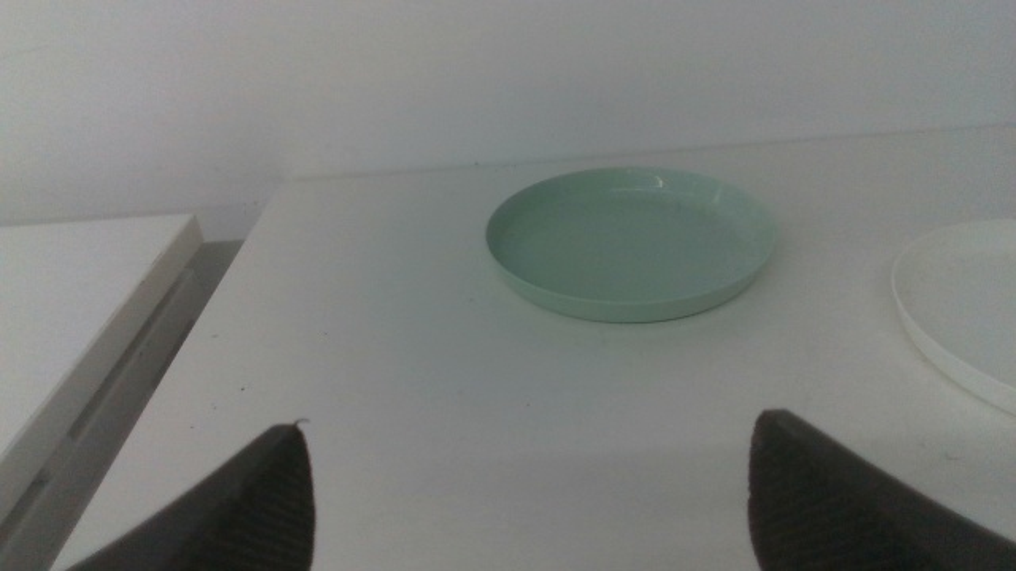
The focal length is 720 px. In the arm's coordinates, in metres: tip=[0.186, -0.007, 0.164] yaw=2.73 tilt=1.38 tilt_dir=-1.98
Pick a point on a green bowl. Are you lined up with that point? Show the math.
Green bowl: at (632, 240)
Going straight down, the gripper lands: below the image
Error right in the image ~ 0.073 m
Error up in the image ~ 0.337 m
Image right, in the arm's axes = (cos(yaw), sin(yaw)) = (cos(2.73), sin(2.73)) = (-0.916, 0.400)
Image up, in the arm's axes = (-sin(yaw), cos(yaw)) = (-0.400, -0.916)
Move = error right * image right + error up * image up = 0.073 * (-0.916, 0.400) + 0.337 * (-0.400, -0.916) = (-0.202, -0.279) m
New position = tip + move = (0.186, -0.007) + (-0.202, -0.279) = (-0.016, -0.286) m
Distance to move = sqrt((-0.202)**2 + (-0.279)**2) = 0.344 m
Lined up (within 0.02 m)? 0.344 >= 0.02, so no
